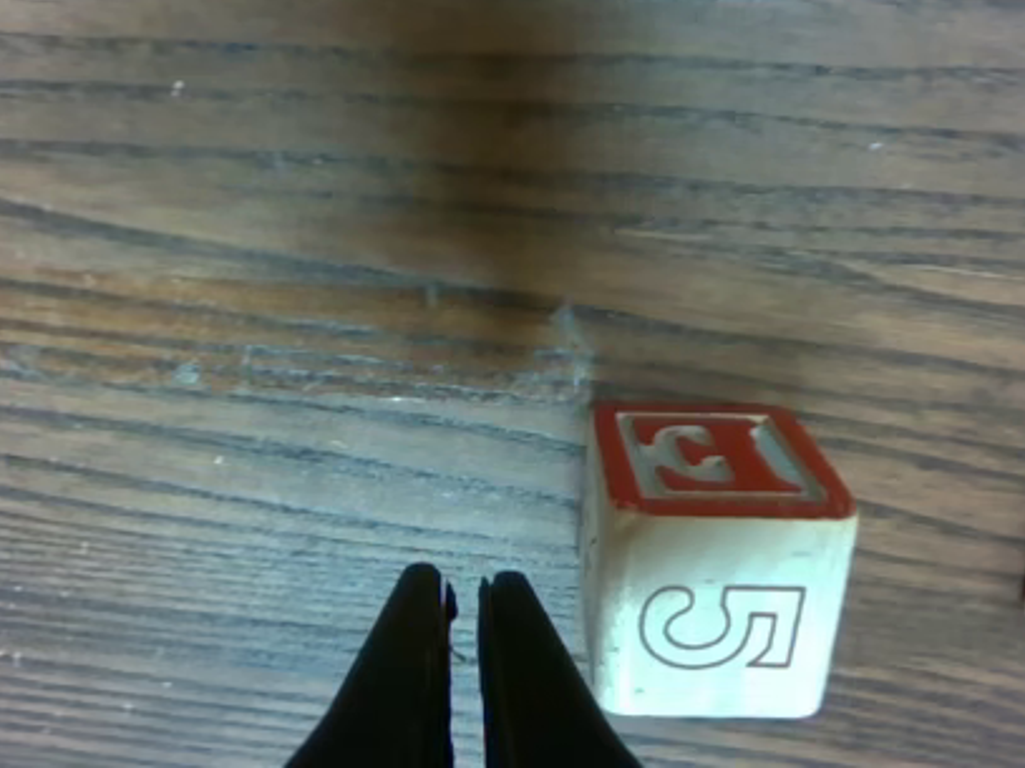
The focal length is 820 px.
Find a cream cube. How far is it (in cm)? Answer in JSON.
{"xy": [721, 514], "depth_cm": 9.5}
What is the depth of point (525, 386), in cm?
12.2
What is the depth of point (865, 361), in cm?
12.0
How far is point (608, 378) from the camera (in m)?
0.122
